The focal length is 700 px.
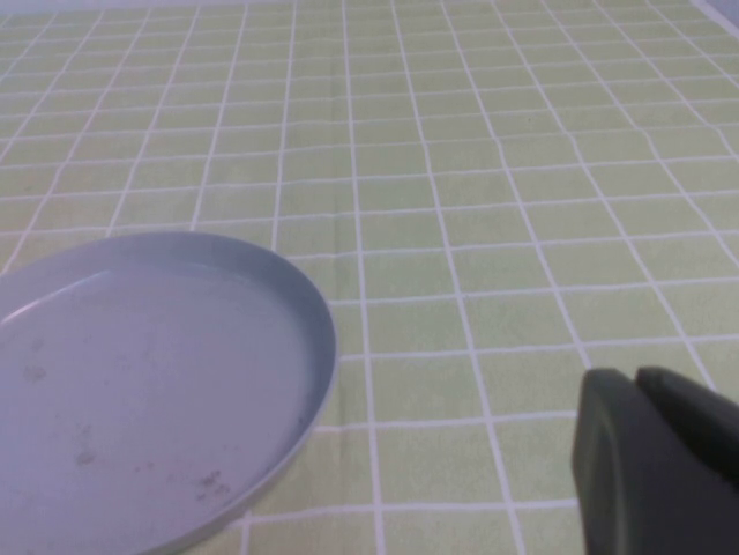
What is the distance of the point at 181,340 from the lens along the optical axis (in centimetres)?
33.6

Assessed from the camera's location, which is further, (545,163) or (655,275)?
(545,163)

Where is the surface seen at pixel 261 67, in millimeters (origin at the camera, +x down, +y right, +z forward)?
(-192, -90, 601)

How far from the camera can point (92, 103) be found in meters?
0.55

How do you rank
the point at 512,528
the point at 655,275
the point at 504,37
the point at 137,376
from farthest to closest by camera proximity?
the point at 504,37 → the point at 655,275 → the point at 137,376 → the point at 512,528

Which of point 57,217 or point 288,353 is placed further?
point 57,217

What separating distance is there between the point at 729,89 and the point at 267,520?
0.49 metres

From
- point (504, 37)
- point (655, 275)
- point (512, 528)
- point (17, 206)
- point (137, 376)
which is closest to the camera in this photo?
point (512, 528)

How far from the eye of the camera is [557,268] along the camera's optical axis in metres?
0.38

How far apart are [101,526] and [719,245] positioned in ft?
1.11

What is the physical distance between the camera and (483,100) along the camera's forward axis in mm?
544

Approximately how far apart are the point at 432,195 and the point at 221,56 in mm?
291

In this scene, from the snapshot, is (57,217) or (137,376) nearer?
(137,376)

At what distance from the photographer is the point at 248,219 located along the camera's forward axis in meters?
0.42

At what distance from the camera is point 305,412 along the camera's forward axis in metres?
0.30

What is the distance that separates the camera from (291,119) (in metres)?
0.52

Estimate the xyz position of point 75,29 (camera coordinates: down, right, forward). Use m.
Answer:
(-0.253, -0.280, 0.679)

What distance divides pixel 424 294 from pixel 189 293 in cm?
12.1

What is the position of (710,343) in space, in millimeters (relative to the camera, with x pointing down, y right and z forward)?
(24, 161, 330)

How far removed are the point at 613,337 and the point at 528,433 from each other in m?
0.08

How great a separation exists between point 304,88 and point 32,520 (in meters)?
0.40

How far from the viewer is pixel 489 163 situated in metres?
0.47

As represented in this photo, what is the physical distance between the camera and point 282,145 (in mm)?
493
